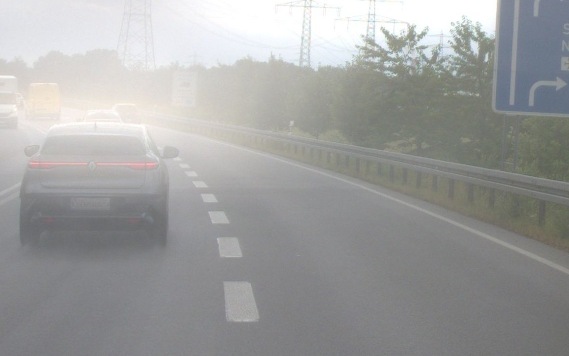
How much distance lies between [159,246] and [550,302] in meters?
5.75

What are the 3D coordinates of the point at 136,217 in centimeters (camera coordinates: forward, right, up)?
(1871, -166, -45)

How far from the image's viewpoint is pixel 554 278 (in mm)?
16463

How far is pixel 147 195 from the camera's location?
1866cm

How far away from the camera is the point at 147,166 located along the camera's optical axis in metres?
18.7

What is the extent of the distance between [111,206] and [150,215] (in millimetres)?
449

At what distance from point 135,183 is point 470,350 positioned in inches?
325

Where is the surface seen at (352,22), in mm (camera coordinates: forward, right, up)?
(33342, 1357, 3094)

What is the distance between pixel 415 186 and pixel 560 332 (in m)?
23.7

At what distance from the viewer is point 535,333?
12180mm

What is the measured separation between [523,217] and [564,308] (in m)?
12.3

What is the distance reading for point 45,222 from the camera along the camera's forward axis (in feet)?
61.0

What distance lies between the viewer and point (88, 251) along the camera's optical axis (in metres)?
18.7

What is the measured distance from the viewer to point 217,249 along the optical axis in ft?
64.6

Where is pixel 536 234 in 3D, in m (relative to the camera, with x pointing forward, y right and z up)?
(22.97, 3.47, -0.77)

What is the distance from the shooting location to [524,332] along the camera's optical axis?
40.4 feet

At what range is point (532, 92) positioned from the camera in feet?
109
